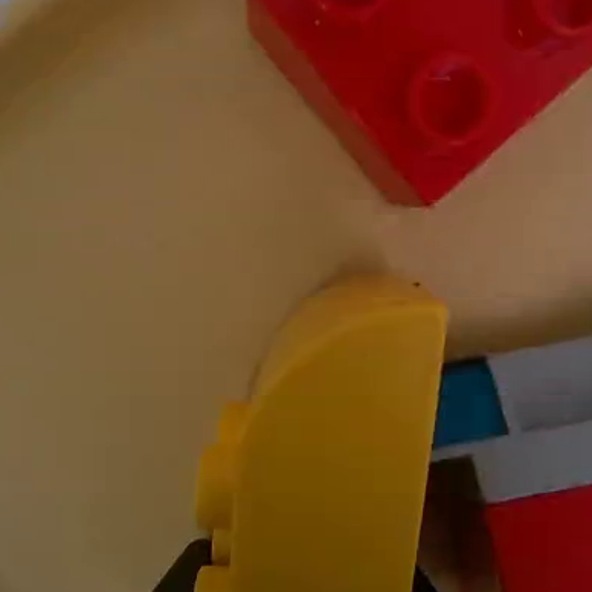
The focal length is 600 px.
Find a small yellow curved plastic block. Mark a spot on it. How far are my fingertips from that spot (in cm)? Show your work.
Where the fingertips would meet: pixel (292, 568), depth ≈ 9.5 cm
Small yellow curved plastic block: pixel (315, 495), depth ≈ 6.5 cm
Forward = object depth − fingertip depth = 6.5 − 9.5 = -3.0 cm
Right of the fingertips ≈ 0.2 cm
Down from the fingertips ≈ -1.9 cm
Total distance = √(forward² + right² + down²) = √((-3.0)² + 0.2² + (-1.9)²) = 3.6 cm
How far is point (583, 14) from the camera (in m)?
0.064
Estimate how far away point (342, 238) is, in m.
0.088
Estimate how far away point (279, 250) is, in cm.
8.8
